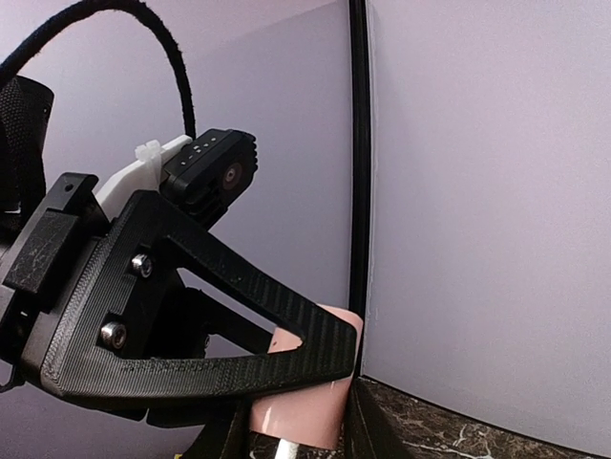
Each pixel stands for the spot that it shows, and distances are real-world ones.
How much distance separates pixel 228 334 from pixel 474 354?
1.914 feet

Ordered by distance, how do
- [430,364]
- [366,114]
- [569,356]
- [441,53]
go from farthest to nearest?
1. [366,114]
2. [430,364]
3. [441,53]
4. [569,356]

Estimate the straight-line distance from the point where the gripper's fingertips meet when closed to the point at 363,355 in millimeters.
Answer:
727

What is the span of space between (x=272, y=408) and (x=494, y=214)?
56.7cm

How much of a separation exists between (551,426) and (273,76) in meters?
0.831

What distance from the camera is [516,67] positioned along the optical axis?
1.448ft

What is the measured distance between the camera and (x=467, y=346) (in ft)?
1.813

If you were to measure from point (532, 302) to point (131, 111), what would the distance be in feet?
2.298

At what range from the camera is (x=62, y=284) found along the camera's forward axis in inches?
2.82

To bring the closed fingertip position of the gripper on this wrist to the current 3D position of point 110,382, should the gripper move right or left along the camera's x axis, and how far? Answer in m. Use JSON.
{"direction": "left", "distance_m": 0.043}

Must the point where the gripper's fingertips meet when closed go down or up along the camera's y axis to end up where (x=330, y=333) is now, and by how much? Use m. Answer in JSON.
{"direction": "up", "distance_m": 0.024}

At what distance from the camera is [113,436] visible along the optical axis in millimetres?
386

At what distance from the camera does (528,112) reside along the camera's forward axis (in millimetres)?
441

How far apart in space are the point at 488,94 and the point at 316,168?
14.36 inches

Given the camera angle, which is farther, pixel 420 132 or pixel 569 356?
pixel 420 132

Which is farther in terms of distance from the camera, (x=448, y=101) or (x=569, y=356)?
(x=448, y=101)

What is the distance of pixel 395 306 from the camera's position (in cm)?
68.3

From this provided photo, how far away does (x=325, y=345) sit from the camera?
0.084 meters

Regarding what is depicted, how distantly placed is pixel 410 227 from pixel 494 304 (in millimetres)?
233

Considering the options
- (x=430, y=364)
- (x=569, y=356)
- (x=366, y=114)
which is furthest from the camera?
(x=366, y=114)

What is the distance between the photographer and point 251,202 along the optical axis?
538 mm

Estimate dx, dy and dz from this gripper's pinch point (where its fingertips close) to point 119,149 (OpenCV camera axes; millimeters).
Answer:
(-236, -160, 291)

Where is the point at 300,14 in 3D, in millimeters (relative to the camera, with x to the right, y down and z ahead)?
(8, -438, 568)

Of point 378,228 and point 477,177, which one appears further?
point 378,228

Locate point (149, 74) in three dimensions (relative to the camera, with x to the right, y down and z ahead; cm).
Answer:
(-20.8, -22.1, 39.6)

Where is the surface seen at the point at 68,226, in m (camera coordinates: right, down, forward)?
(-0.064, -0.001, 0.077)

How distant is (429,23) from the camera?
0.554m
